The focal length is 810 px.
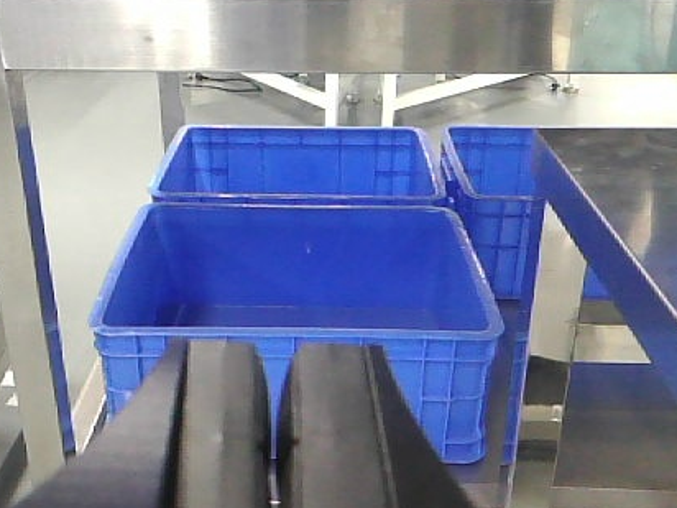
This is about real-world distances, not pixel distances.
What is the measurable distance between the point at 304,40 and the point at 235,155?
2.514ft

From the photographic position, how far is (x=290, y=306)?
1.12 meters

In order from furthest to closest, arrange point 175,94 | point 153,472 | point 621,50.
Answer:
point 175,94
point 621,50
point 153,472

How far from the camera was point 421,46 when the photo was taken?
2.017ft

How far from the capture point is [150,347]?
80.4 centimetres

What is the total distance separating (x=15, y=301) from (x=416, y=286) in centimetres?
58.1

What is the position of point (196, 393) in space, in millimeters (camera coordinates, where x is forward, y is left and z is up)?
(99, 17, -17)

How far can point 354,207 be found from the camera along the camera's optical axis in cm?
107.7

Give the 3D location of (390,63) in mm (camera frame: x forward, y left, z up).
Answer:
(619, -39, 144)

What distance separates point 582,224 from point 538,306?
0.420 feet

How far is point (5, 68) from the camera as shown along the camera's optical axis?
0.60 meters

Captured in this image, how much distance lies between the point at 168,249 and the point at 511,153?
0.63m

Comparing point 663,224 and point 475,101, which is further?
point 475,101

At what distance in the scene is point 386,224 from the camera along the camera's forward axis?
42.89 inches

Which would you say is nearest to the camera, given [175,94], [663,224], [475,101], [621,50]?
[663,224]

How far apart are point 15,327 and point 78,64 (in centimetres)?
25.2

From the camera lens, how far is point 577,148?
0.62 meters

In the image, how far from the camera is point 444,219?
43.19 inches

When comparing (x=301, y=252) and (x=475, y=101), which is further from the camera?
(x=475, y=101)

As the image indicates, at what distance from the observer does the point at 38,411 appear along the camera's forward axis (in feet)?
2.44

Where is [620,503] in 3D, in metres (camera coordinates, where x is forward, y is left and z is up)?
(0.827, -0.265, -0.237)

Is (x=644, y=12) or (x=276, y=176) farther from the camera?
(x=276, y=176)
